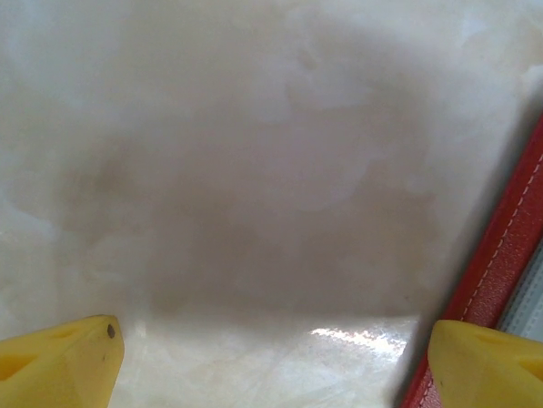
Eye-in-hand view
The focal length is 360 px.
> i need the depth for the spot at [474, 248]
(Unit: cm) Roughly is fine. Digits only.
10
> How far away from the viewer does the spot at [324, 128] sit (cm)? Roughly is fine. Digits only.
9
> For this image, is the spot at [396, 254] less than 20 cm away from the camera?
yep
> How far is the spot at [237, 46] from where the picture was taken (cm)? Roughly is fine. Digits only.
9
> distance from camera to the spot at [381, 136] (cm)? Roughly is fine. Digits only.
9
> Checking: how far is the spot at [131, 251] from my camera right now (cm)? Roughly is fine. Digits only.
9
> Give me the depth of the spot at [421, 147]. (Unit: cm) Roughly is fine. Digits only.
9
